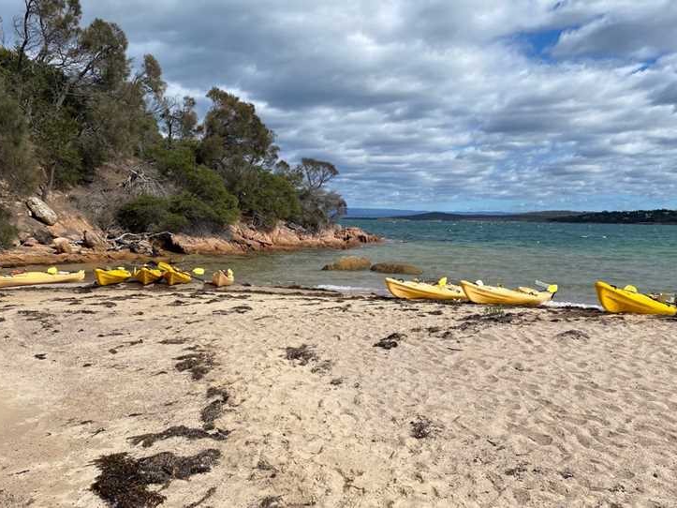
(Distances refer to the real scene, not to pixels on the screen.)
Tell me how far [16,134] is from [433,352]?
77.7 feet

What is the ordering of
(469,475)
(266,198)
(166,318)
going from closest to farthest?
(469,475), (166,318), (266,198)

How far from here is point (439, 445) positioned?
16.1ft

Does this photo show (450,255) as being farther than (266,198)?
No

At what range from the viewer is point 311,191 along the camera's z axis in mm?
52141

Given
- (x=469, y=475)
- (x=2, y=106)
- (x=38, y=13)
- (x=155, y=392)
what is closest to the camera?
(x=469, y=475)

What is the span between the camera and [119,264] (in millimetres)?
24100

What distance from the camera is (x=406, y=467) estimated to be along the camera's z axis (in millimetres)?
4516

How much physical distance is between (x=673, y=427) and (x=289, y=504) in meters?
4.06

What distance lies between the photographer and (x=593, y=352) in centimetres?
796

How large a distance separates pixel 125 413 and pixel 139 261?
22.2m

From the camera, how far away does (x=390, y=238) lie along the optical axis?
206 feet

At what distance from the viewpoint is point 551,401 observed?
5.93 m

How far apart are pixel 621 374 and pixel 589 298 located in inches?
443

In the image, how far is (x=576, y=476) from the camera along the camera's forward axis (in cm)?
433

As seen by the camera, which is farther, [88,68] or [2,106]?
[88,68]

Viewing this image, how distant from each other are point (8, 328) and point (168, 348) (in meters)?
3.99

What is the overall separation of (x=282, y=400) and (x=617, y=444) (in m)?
3.64

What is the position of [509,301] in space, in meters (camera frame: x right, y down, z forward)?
(4.95, 1.37, 14.33)

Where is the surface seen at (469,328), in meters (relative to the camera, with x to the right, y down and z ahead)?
(2.60, 1.48, 9.79)

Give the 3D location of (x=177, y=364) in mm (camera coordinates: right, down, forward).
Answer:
(-2543, 1737, 7571)

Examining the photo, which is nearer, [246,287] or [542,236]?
[246,287]

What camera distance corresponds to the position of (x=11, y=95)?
90.8 feet
